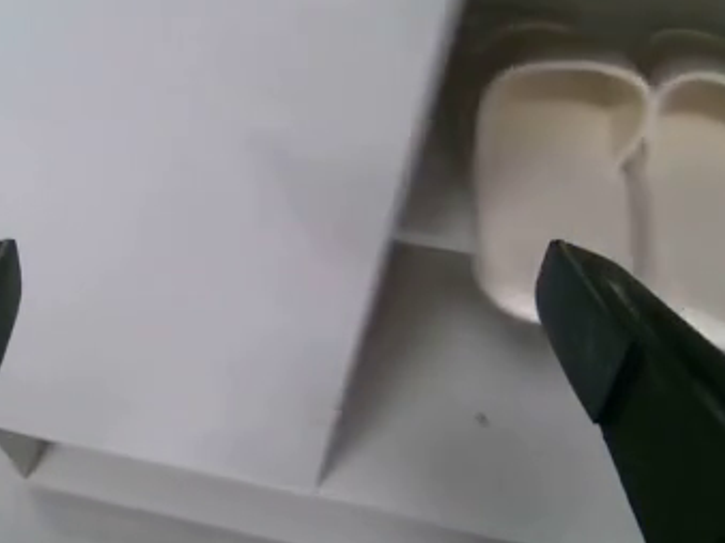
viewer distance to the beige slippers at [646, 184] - 43.1 centimeters
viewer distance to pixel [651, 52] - 51.0 centimeters
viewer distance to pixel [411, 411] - 57.9 centimeters
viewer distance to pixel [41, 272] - 33.8 centimeters
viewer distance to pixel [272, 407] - 42.9 centimeters
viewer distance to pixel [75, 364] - 41.1 centimeters
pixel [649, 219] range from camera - 41.4 centimeters
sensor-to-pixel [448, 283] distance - 64.6 centimeters
